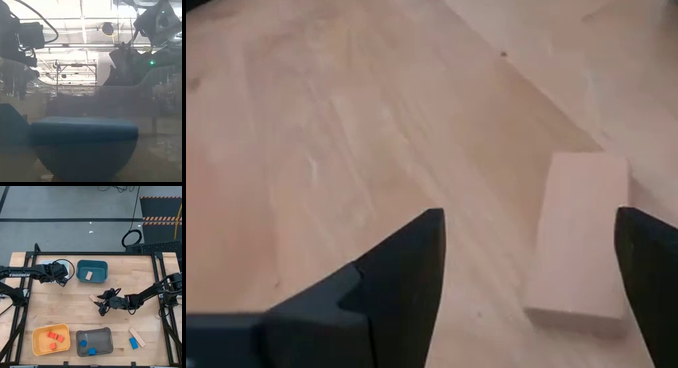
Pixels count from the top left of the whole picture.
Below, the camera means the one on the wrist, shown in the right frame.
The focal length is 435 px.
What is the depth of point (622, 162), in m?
0.16
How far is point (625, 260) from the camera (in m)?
0.10
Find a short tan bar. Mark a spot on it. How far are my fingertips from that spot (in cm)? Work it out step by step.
Where the fingertips would meet: at (527, 223), depth ≈ 10.9 cm
Short tan bar: at (580, 240), depth ≈ 14.2 cm
Ahead = object depth − fingertip depth = 14.2 − 10.9 = 3.3 cm
Right of the fingertips ≈ 2.1 cm
Down from the fingertips ≈ 1.1 cm
Straight-line distance = √(ahead² + right² + down²) = √(3.3² + 2.1² + 1.1²) = 4.1 cm
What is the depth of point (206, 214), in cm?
21.2
